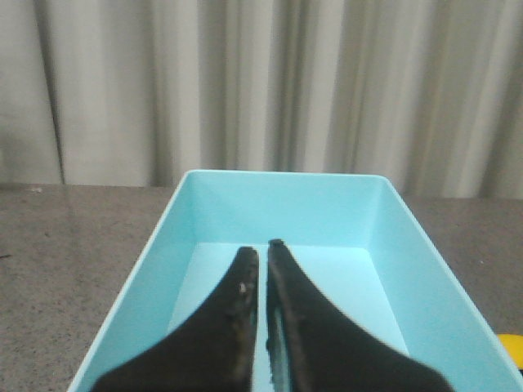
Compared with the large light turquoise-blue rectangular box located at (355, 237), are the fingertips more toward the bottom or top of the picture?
Bottom
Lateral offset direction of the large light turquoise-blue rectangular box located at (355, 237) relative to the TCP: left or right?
Right
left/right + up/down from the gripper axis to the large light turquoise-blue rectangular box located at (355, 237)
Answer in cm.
11.8 centimetres right / 16.6 centimetres down
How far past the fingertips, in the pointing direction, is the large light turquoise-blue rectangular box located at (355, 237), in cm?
33.7 centimetres
